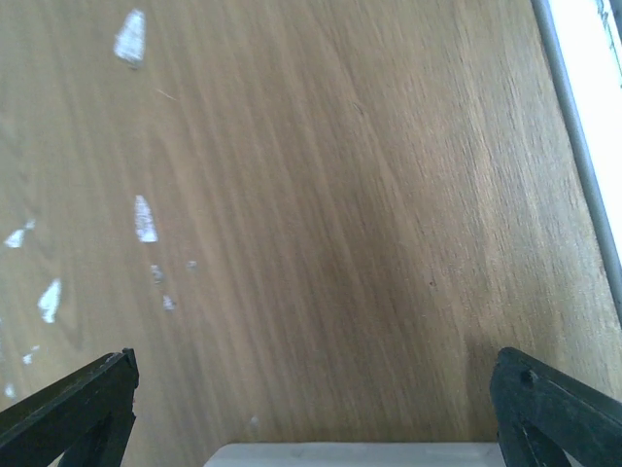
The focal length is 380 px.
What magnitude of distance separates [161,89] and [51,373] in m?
0.143

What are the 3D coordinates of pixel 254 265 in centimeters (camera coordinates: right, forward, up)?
(-1.9, 13.1, -0.9)

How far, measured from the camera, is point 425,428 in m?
0.117

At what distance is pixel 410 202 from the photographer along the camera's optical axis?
0.360 ft

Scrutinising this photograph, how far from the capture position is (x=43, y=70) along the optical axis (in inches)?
6.08

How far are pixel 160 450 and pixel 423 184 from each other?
0.151 metres

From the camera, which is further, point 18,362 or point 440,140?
point 18,362

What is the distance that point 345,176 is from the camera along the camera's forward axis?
116mm

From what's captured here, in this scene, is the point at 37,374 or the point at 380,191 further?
the point at 37,374

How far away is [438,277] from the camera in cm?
11.0

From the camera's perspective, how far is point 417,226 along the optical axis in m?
0.110

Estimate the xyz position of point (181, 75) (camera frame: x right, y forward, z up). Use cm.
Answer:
(-4.4, 13.1, 5.6)

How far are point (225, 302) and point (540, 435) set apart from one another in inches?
3.92

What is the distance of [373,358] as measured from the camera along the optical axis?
0.120 metres

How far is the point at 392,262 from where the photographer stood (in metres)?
0.114

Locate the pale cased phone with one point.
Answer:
(360, 455)

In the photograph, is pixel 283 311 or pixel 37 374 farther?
pixel 37 374

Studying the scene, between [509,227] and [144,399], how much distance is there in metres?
0.153
